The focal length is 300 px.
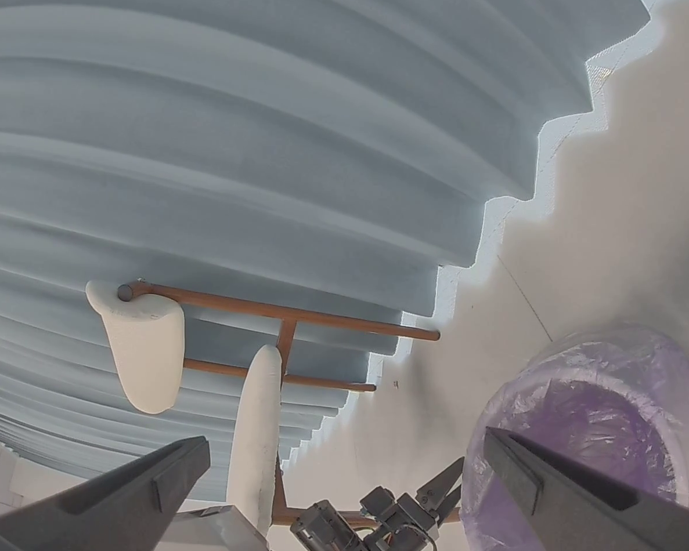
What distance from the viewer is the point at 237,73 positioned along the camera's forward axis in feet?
1.304

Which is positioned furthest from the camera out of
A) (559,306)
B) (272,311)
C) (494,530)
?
(272,311)

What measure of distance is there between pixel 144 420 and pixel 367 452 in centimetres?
100.7

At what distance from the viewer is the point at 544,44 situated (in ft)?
1.172

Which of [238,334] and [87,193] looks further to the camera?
[238,334]

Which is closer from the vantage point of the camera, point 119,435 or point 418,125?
point 418,125

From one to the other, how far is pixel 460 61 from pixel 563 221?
1.136ft

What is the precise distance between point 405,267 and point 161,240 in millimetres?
545

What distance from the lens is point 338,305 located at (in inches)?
28.91

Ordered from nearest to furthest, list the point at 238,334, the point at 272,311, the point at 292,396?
the point at 272,311
the point at 238,334
the point at 292,396

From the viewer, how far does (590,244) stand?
1.401 feet

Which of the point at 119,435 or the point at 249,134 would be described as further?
the point at 119,435

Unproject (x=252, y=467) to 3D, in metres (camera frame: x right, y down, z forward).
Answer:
(-0.130, 0.268, 0.365)

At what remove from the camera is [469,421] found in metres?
0.577

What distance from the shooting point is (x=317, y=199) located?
51.2cm

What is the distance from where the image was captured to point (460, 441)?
579mm

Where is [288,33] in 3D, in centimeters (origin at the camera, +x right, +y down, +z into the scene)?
(-7.8, -33.8, 35.3)

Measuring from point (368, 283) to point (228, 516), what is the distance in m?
0.534

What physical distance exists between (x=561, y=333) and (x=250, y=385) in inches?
22.66

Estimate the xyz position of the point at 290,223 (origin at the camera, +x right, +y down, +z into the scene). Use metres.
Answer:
(-0.114, -0.111, 0.631)

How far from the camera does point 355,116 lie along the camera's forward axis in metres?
0.472

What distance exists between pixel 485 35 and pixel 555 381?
0.496 metres

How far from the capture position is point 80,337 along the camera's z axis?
686 millimetres
